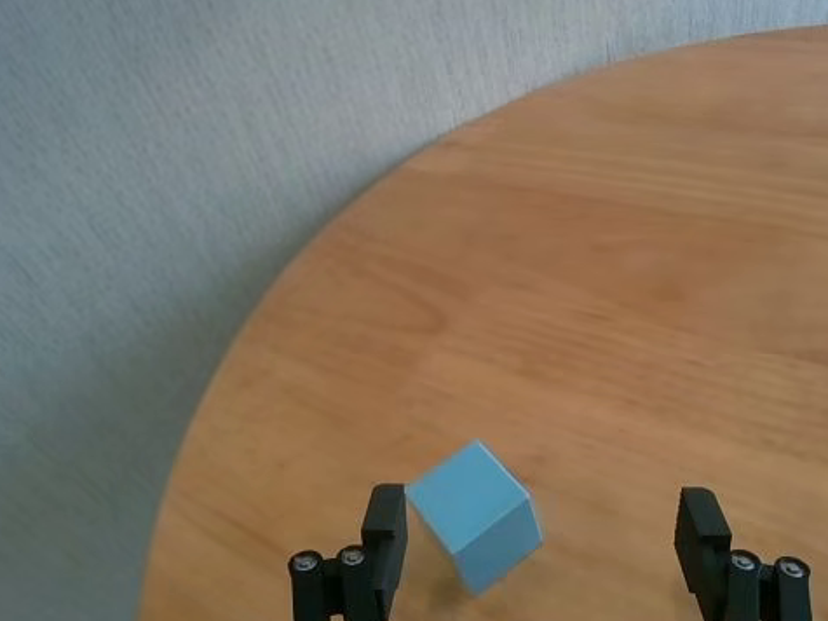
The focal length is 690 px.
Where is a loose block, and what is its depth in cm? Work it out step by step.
Pixel: (475, 513)
Edge pixels: (444, 461), (514, 565)
Apparent size = sqrt((514 - 444)**2 + (565 - 461)**2) = 125 px
Actual size ~ 4.1 cm
Distance = focal length * actual size / apparent size = 690 * 4.1 / 125 = 22.6 cm
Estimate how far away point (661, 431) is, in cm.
25.4
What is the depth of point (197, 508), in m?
0.268
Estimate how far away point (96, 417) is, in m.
0.417
